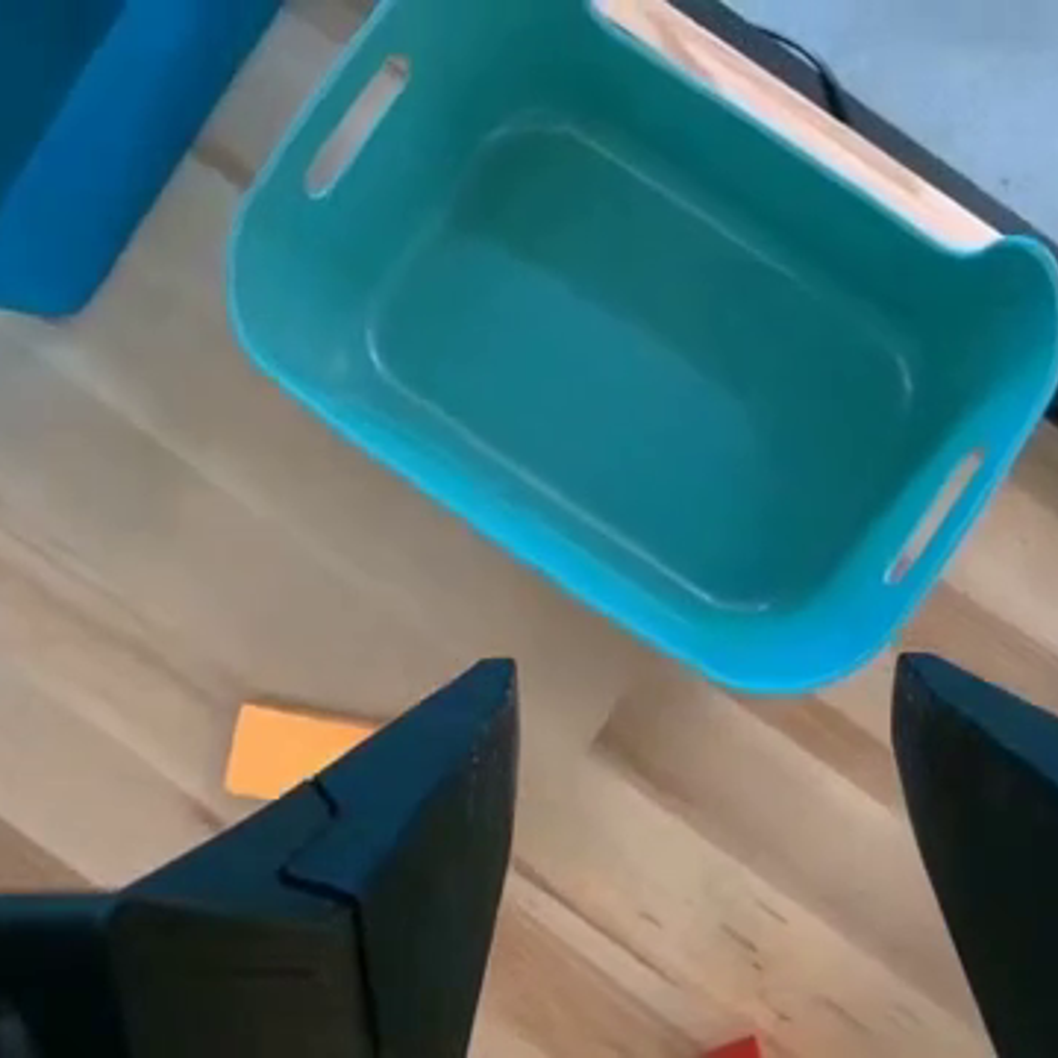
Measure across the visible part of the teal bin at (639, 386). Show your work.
Actual size ≈ 21.0 cm
Opposite edges: (297, 116), (975, 522)
Size in pixels = √((975 - 297)² + (522 - 116)²) = 790 px
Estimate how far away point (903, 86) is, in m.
1.232
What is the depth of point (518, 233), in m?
0.330
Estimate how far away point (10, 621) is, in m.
0.328
